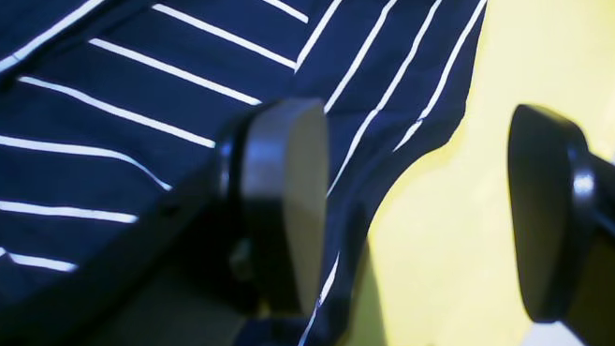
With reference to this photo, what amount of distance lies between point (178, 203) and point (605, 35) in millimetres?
384

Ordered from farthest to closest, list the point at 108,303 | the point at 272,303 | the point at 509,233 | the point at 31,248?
the point at 509,233 → the point at 31,248 → the point at 272,303 → the point at 108,303

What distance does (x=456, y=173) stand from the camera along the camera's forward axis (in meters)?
0.32

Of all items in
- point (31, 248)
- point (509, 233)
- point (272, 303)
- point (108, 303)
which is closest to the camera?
point (108, 303)

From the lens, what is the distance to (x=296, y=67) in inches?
10.97

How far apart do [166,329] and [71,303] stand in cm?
1.4

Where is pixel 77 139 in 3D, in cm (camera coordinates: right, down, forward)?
(-9.6, -1.5, 24.3)

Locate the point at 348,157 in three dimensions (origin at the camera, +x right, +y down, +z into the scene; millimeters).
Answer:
(24, -9, 286)

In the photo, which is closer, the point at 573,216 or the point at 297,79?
the point at 573,216

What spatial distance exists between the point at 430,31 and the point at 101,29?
0.572ft

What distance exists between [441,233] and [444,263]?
20 mm

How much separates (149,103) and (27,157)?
0.169 feet

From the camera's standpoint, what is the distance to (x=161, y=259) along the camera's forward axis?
0.250 feet

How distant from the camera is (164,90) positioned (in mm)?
257

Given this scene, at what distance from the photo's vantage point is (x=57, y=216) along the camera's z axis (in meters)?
0.24

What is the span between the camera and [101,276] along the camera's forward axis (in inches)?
2.90

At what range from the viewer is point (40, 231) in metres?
0.24

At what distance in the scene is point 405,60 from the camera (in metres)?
0.30

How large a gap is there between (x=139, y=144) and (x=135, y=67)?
3.5 centimetres

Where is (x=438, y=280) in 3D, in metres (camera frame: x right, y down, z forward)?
(0.082, 0.067, 0.314)

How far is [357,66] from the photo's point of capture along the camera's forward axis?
0.29m

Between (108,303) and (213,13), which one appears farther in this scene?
(213,13)

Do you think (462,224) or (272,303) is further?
(462,224)
